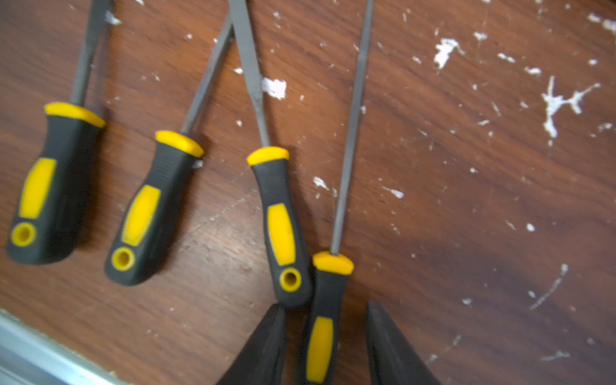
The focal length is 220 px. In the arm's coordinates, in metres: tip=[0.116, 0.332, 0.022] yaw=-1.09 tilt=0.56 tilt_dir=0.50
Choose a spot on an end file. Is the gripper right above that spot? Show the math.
End file: at (330, 286)
Going straight down, the gripper lands at: (317, 316)
Error right in the picture ≈ 0.006 m
Error up in the picture ≈ 0.013 m
Picture right, in the arm's axes = (cos(yaw), sin(yaw)) = (cos(-1.09), sin(-1.09)) = (0.462, -0.887)
Picture up, in the arm's axes = (-sin(yaw), cos(yaw)) = (0.887, 0.462)
Move = error right * picture right + error up * picture up = 0.006 * (0.462, -0.887) + 0.013 * (0.887, 0.462) = (0.014, 0.001) m
New position = tip + move = (0.116, 0.332) + (0.014, 0.001) = (0.130, 0.333) m
Length of the move = sqrt(0.014^2 + 0.001^2) = 0.014 m
Lined up (within 0.02 m)? 0.014 < 0.02, so yes
